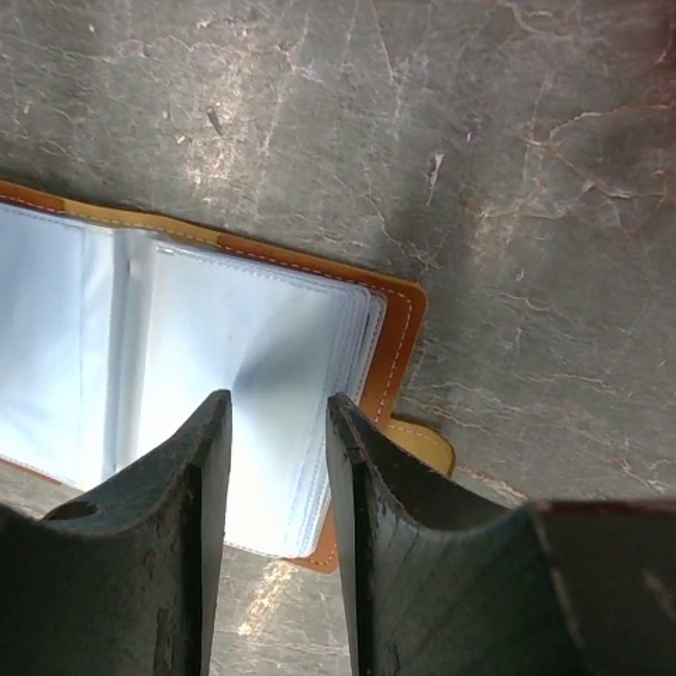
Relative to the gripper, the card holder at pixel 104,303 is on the left.
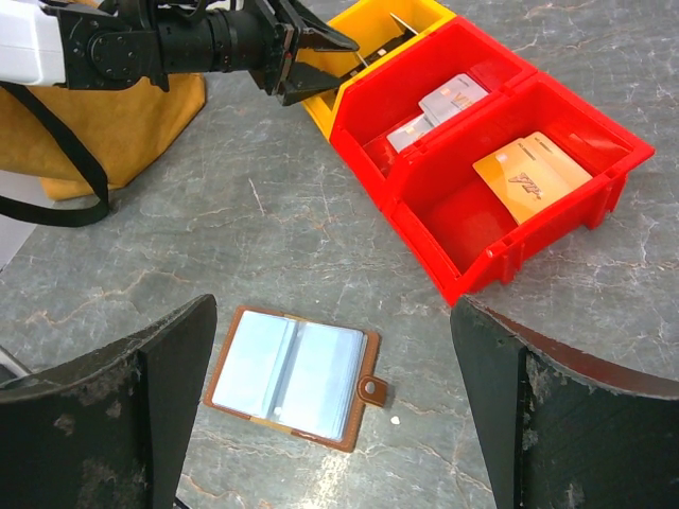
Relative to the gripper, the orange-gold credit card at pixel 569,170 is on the right.
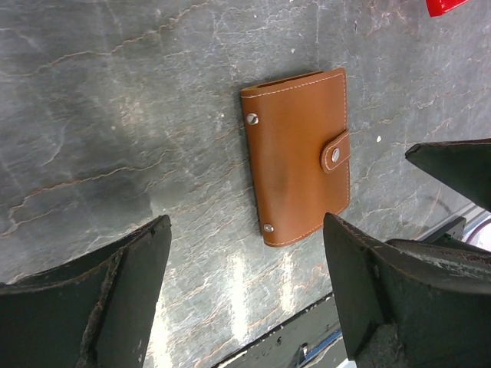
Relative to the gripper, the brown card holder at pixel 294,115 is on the right.
